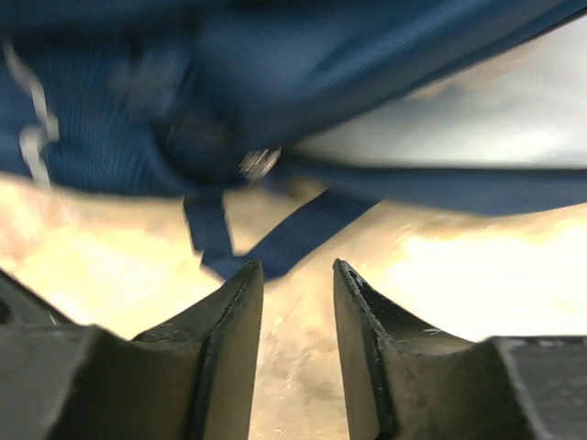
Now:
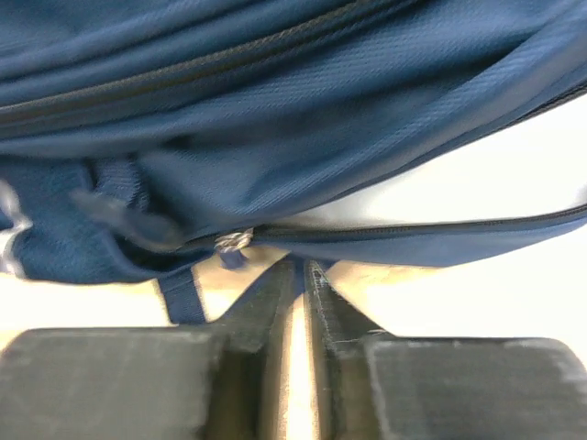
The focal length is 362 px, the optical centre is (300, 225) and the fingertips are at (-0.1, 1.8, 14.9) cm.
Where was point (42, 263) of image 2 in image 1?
[73, 168]
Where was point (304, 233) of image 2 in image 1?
[340, 167]
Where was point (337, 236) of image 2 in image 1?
[378, 172]
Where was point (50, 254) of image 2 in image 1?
[82, 157]
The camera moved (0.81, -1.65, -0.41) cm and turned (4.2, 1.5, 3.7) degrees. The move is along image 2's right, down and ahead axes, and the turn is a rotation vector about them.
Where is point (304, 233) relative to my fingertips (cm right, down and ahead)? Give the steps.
Match in image 1: (340, 167)
Lens distortion: small
Corrected for the turn = (340, 167) rotated by (-4.2, -1.5, -3.7) degrees = (327, 192)
Parallax in y = 192 - 233 = -41 px
Pixels from centre = 192 - 225 = -33 px
Depth = (focal length × move down - pixels from centre × move ahead) / parallax = (362 × (-1.65) - (-33) × (-0.41)) / (-41) = (-597.3 - 13.53) / (-41) = -610.83 / (-41) = 14.9 cm
Right of the camera = (x - centre x) × depth / focal length = (304 - 300) × 14.9 / 362 = 0.2 cm
Down from the camera = (y - centre y) × depth / focal length = (233 - 225) × 14.9 / 362 = 0.3 cm
From the fingertips = (right, down, depth) - fingertips = (0.2, 0.3, 14.9) - (-0.1, 1.8, 14.9) = (0.3, -1.5, 0.0) cm
Is that point where the fingertips would close? maybe
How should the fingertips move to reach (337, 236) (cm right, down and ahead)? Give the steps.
Match in image 1: (378, 172)
Lens distortion: small
Corrected for the turn = (378, 172) rotated by (-4.2, -1.5, -3.7) degrees = (365, 195)
Parallax in y = 195 - 236 = -41 px
Pixels from centre = 195 - 225 = -30 px
Depth = (focal length × move down - pixels from centre × move ahead) / parallax = (362 × (-1.65) - (-30) × (-0.41)) / (-41) = (-597.3 - 12.3) / (-41) = -609.6 / (-41) = 14.9 cm
Right of the camera = (x - centre x) × depth / focal length = (337 - 300) × 14.9 / 362 = 1.5 cm
Down from the camera = (y - centre y) × depth / focal length = (236 - 225) × 14.9 / 362 = 0.5 cm
From the fingertips = (right, down, depth) - fingertips = (1.5, 0.5, 14.9) - (-0.1, 1.8, 14.9) = (1.6, -1.3, 0.0) cm
Is that point where the fingertips would close? maybe
